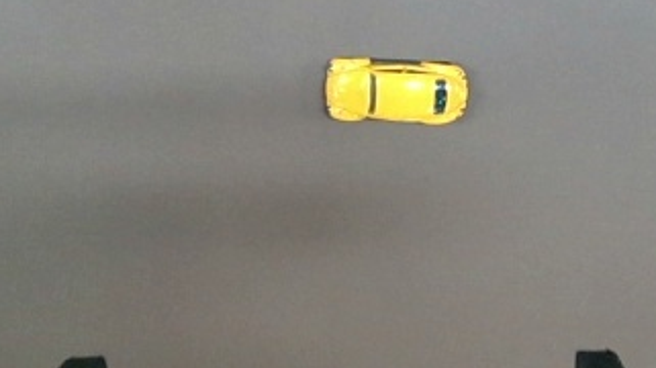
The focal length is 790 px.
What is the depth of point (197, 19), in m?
0.614
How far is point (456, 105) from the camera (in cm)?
57.8
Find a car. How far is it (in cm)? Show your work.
Pixel: (397, 90)
Opposite edges: (323, 88), (468, 95)
Apparent size = √((468 - 323)² + (95 - 88)²) = 145 px
Physical size ≈ 10.6 cm
Depth = focal length · physical size / apparent size = 790 · 10.6 / 145 = 57.8 cm
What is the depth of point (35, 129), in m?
0.632
